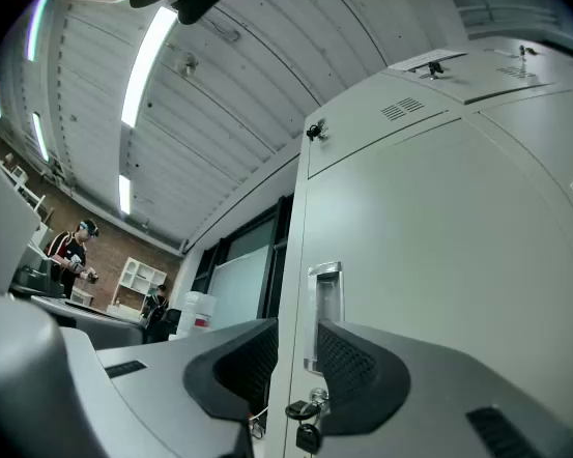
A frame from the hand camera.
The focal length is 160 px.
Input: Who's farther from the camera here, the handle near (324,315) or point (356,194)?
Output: Point (356,194) is the more distant one.
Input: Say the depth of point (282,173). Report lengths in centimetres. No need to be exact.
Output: The camera is 168 centimetres from point (282,173).
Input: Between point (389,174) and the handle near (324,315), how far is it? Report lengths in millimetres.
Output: It comes to 169 millimetres.
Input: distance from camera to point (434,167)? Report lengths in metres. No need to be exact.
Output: About 0.12 metres.
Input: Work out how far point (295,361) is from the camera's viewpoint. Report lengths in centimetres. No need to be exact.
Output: It's about 12 centimetres away.
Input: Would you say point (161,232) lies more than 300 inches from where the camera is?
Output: No
